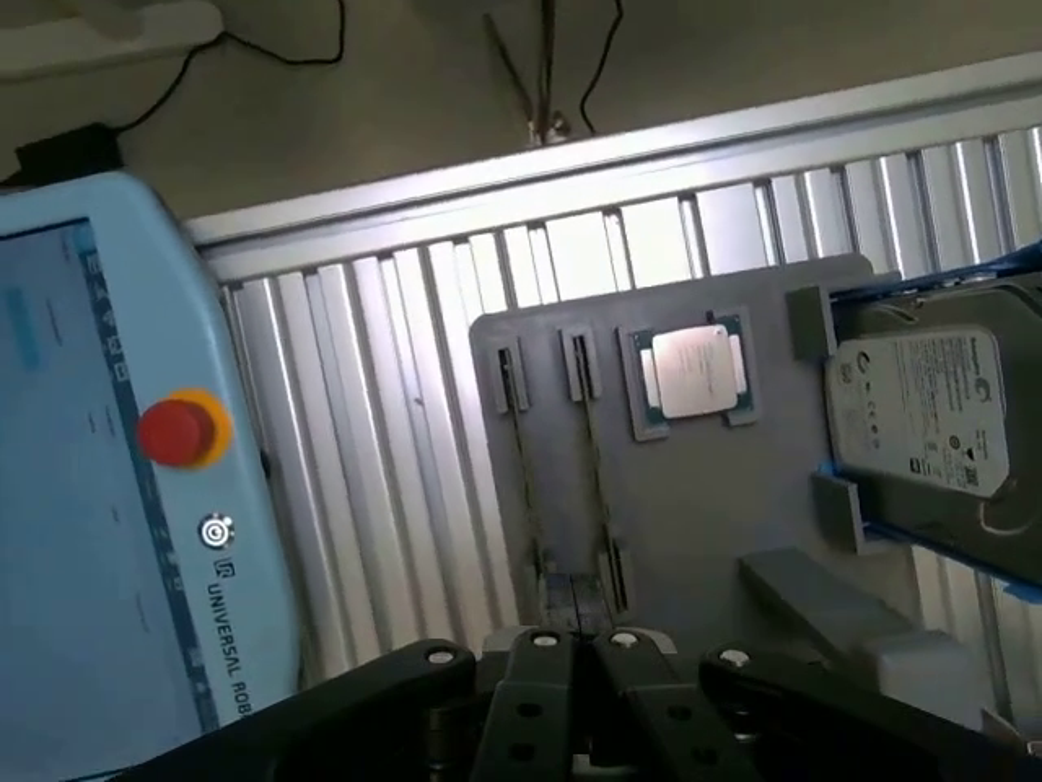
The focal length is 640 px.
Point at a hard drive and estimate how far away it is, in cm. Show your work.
Location: (935, 367)
Edges: (933, 285), (933, 546)
Apparent size = 546 - 285 = 261 px
Real size ≈ 10.3 cm
Distance = focal length * real size / apparent size = 640 * 10.3 / 261 = 25.3 cm
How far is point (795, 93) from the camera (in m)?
1.127
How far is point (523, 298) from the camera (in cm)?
33.2
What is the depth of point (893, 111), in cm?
33.0
